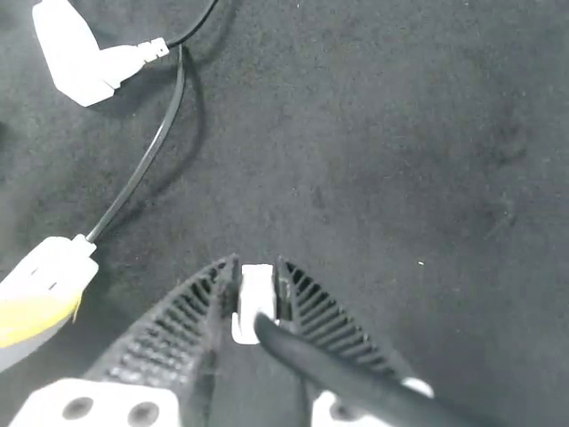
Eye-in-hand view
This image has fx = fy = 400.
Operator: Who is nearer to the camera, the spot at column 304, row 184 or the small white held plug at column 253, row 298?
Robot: small white held plug at column 253, row 298
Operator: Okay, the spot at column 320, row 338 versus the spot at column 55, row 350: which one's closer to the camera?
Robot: spot at column 320, row 338
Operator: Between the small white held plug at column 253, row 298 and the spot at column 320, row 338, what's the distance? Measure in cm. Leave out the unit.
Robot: 3.0
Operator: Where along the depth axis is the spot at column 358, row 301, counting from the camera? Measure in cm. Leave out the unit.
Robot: 21.6
